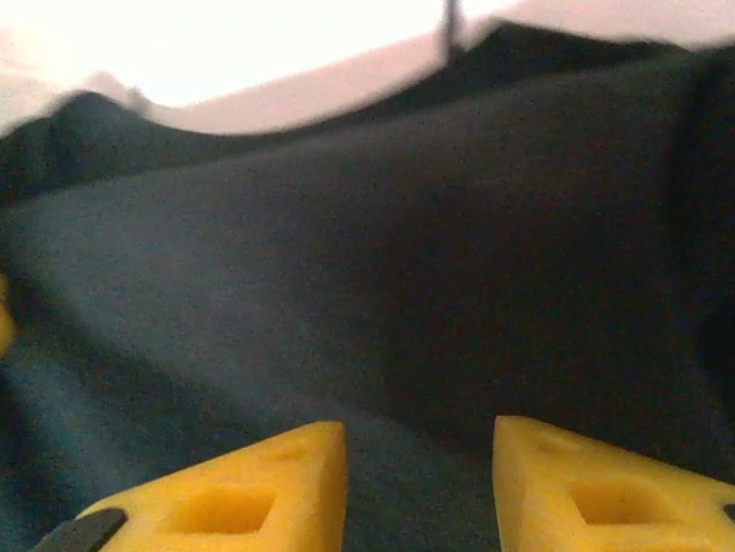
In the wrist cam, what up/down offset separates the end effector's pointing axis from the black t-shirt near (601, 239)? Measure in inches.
up by 1.2

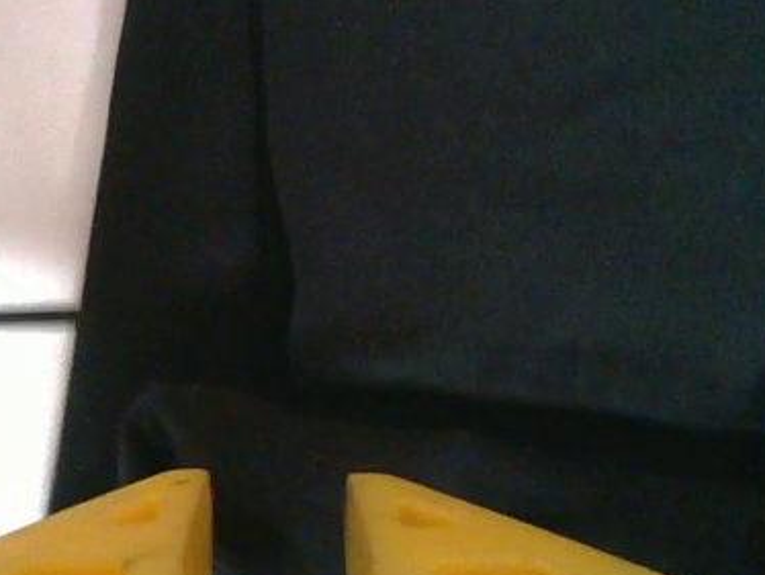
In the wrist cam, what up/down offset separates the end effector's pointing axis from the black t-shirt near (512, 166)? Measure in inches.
up by 0.3

